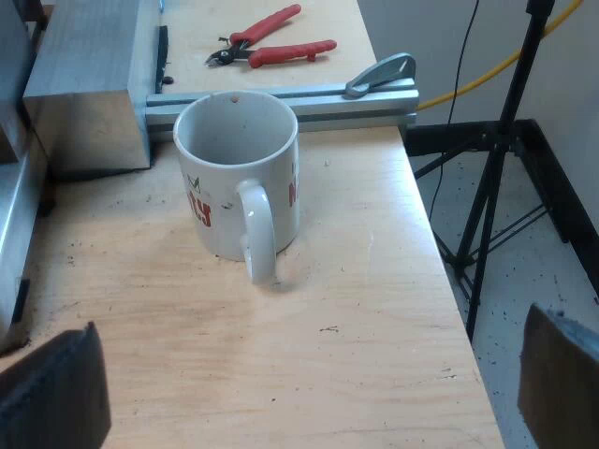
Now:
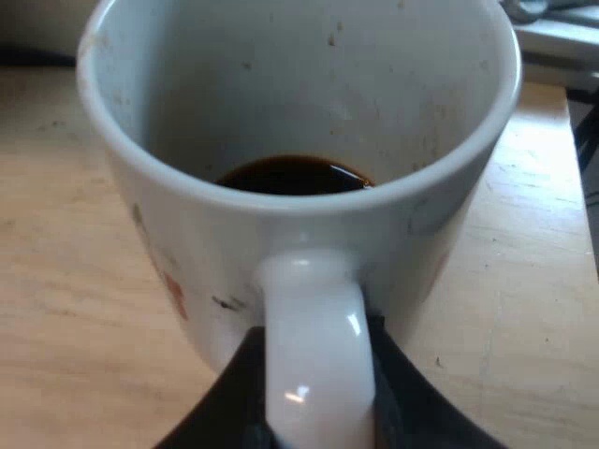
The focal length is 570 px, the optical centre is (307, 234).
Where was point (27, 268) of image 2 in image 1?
[119, 270]
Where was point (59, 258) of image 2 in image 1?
[134, 263]
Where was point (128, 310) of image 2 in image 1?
[174, 278]
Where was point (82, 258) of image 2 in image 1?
[146, 260]
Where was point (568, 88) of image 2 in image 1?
[399, 125]
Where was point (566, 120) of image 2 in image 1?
[398, 142]
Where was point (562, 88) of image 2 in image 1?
[396, 126]
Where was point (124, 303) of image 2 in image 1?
[172, 275]
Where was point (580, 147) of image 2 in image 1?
[409, 154]
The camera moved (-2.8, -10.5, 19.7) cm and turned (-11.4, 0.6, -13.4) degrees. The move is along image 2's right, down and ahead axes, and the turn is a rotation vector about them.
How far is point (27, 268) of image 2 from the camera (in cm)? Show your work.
Match in image 1: (119, 270)
Lens distortion: small
Without the rotation = (119, 270) rotated by (11.4, -0.6, 13.4) degrees = (120, 111)
Parallax in y = 111 - 268 = -157 px
Pixels from centre = 111 - 234 = -123 px
Depth = (focal length × move down - pixels from centre × move ahead) / parallax = (570 × (-10.5) - (-123) × 19.7) / (-157) = (-5985 - (-2423.1)) / (-157) = -3561.9 / (-157) = 22.7 cm
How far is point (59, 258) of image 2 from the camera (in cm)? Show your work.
Match in image 1: (134, 263)
Lens distortion: small
Without the rotation = (134, 263) rotated by (11.4, -0.6, 13.4) degrees = (136, 107)
Parallax in y = 107 - 258 = -151 px
Pixels from centre = 107 - 234 = -127 px
Depth = (focal length × move down - pixels from centre × move ahead) / parallax = (570 × (-10.5) - (-127) × 19.7) / (-151) = (-5985 - (-2501.9)) / (-151) = -3483.1 / (-151) = 23.1 cm
